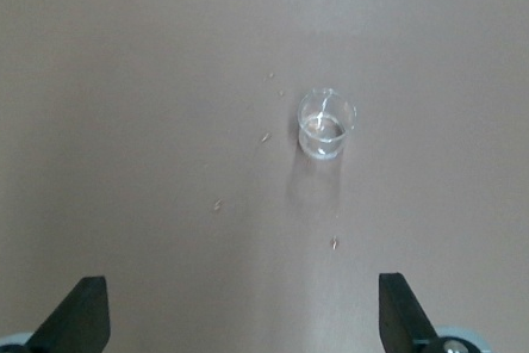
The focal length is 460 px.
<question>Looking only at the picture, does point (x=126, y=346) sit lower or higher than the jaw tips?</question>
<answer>Lower</answer>
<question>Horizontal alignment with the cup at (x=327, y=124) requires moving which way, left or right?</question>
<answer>Right</answer>
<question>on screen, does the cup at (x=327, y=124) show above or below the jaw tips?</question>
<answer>Above</answer>
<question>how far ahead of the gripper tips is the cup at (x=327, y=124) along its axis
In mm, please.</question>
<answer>299 mm</answer>
